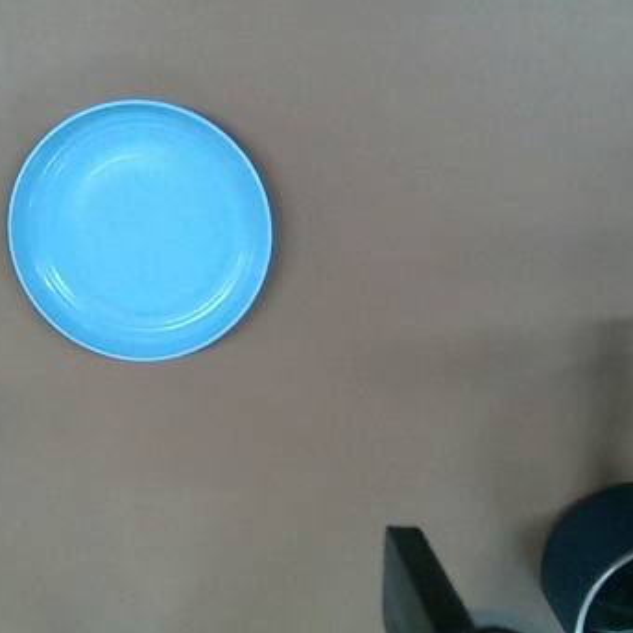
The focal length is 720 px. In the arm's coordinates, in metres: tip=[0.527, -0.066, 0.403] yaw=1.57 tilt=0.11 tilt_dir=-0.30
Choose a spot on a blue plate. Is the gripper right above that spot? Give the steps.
Blue plate: at (141, 229)
Spot straight below the gripper: (225, 245)
Gap right in the picture ~ -0.066 m
Gap up in the picture ~ 0.012 m
Picture right, in the arm's axes = (cos(yaw), sin(yaw)) = (cos(1.57), sin(1.57)) = (0.001, 1.000)
Picture up, in the arm's axes = (-sin(yaw), cos(yaw)) = (-1.000, 0.001)
Move = gap right * picture right + gap up * picture up = -0.066 * (0.001, 1.000) + 0.012 * (-1.000, 0.001) = (-0.012, -0.066) m
Target = tip + move = (0.527, -0.066) + (-0.012, -0.066) = (0.515, -0.132) m
Length of the move = sqrt((-0.012)**2 + (-0.066)**2) = 0.067 m
Lined up (within 0.02 m)? 0.067 >= 0.02, so no
